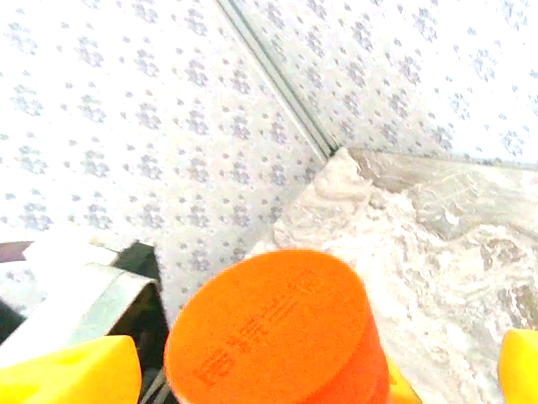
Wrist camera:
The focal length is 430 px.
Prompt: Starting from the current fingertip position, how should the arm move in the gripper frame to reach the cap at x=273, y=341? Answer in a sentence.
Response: Measured from the fingertips in the gripper frame, the cap at x=273, y=341 lies 0.4 inches left, 0.1 inches up and 0.1 inches forward.

